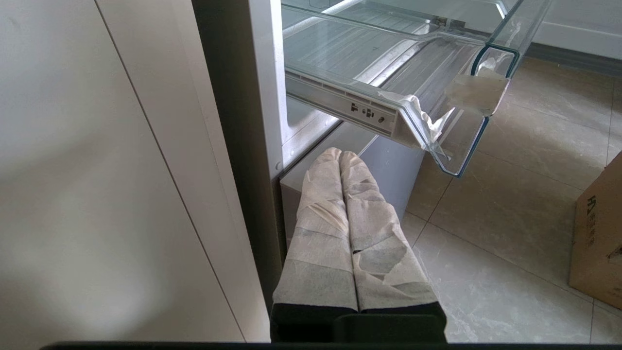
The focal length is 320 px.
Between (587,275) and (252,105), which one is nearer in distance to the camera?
(252,105)

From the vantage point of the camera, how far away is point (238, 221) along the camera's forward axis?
0.413m

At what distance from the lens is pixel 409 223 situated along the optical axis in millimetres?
1349

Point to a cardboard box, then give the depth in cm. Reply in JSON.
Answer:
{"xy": [597, 234], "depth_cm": 113.0}

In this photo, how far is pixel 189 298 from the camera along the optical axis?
38.4cm

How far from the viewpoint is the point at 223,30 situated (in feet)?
0.906

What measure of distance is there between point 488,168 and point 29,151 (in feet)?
5.622

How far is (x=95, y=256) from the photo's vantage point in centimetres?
24.9

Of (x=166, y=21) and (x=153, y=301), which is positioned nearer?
(x=166, y=21)

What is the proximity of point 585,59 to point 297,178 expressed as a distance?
9.330ft

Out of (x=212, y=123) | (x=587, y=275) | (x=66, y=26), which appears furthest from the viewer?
(x=587, y=275)

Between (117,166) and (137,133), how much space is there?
2.8 centimetres

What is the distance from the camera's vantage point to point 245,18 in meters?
0.261

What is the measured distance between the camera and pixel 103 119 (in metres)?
0.211

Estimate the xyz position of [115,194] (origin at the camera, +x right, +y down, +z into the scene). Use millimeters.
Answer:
(-151, 13, 242)

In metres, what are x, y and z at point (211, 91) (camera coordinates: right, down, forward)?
(-0.089, -0.078, 0.282)

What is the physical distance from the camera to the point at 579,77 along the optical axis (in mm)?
2060

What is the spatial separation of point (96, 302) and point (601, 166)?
6.765 ft
